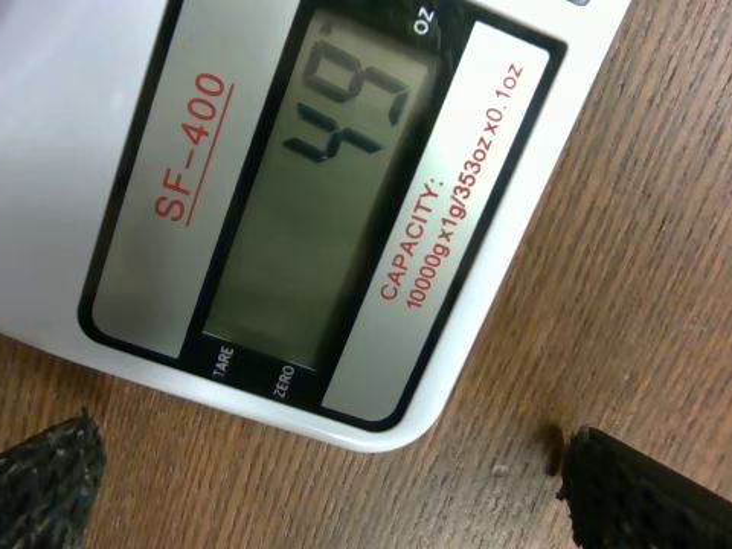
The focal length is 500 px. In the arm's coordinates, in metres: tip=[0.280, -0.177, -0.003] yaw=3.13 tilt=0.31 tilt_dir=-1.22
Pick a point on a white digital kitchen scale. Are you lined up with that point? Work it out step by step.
White digital kitchen scale: pixel (205, 188)
Where the gripper would land: (341, 433)
Error right in the image ≈ -0.019 m
Error up in the image ≈ 0.050 m
Image right, in the arm's axes = (cos(yaw), sin(yaw)) = (cos(3.13), sin(3.13)) = (-1.000, 0.012)
Image up, in the arm's axes = (-sin(yaw), cos(yaw)) = (-0.012, -1.000)
Move = error right * image right + error up * image up = -0.019 * (-1.000, 0.012) + 0.050 * (-0.012, -1.000) = (0.018, -0.050) m
New position = tip + move = (0.280, -0.177) + (0.018, -0.050) = (0.298, -0.227) m
Distance to move = sqrt(0.018^2 + (-0.050)^2) = 0.053 m
Lined up (within 0.02 m)? 0.053 >= 0.02, so no
